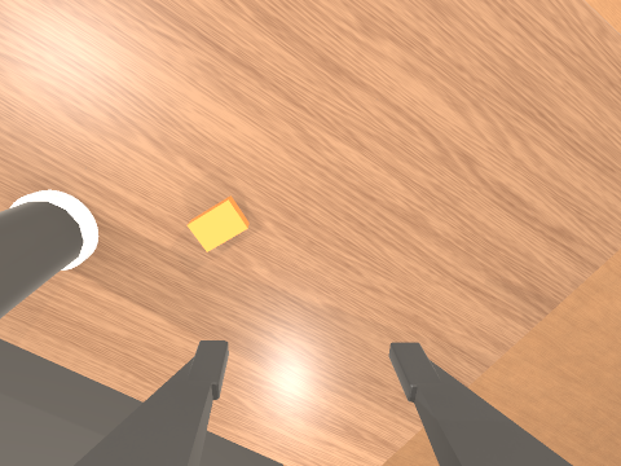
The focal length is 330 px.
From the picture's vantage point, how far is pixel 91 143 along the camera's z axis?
314 mm

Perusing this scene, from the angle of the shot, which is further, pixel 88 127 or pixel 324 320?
pixel 324 320

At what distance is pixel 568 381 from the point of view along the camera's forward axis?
1353mm

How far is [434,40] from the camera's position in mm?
317

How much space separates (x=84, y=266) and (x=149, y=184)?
0.439 ft

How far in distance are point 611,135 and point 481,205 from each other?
137mm

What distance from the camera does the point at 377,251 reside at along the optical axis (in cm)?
38.9

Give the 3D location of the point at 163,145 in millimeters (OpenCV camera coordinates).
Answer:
(-153, -91, 323)

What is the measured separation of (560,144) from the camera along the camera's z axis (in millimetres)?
366

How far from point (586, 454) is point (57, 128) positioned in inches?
84.04

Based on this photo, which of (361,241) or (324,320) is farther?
(324,320)

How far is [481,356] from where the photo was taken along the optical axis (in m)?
0.459

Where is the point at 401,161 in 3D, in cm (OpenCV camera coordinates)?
(9.4, -7.6, 35.4)

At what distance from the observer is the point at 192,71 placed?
0.302 meters

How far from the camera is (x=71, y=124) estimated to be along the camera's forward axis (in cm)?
30.6

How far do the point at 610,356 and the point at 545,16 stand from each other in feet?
4.866

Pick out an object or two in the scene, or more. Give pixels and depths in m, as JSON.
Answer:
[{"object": "block", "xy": [219, 224], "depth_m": 0.339}]
